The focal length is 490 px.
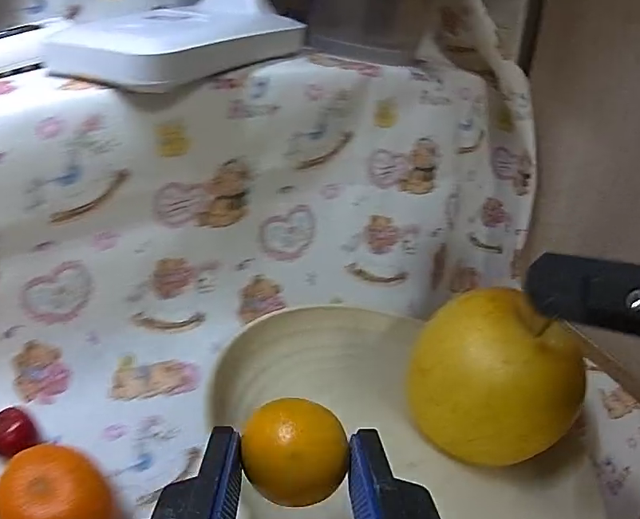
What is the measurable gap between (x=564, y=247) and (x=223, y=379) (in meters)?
0.271

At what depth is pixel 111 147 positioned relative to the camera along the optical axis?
0.195 meters

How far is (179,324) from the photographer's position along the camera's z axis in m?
0.261

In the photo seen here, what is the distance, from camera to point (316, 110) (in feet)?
0.834

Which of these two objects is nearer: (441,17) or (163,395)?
(163,395)

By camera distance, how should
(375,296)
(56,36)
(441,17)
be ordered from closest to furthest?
1. (56,36)
2. (375,296)
3. (441,17)

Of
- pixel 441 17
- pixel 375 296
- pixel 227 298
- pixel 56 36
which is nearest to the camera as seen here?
pixel 56 36

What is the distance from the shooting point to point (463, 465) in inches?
8.36

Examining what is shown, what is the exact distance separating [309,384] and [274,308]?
0.065 m

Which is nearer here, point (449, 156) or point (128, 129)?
point (128, 129)

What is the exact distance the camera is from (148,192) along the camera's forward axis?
8.60 inches

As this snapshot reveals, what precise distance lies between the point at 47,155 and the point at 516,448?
23.5 cm

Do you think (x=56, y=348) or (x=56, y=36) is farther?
(x=56, y=348)

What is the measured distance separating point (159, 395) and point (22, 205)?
0.117 meters

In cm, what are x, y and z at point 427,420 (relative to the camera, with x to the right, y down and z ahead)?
(5.0, 7.2, 21.1)

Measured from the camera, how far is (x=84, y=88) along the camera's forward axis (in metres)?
0.185

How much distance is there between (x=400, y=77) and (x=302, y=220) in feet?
0.349

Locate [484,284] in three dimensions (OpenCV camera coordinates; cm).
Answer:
(13.9, 1.9, 39.6)

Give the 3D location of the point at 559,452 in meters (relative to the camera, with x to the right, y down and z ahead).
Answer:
(0.124, 0.094, 0.214)

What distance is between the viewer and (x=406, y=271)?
0.313 m

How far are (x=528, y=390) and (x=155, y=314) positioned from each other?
7.43 inches

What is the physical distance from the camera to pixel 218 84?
8.41 inches

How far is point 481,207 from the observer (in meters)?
0.375
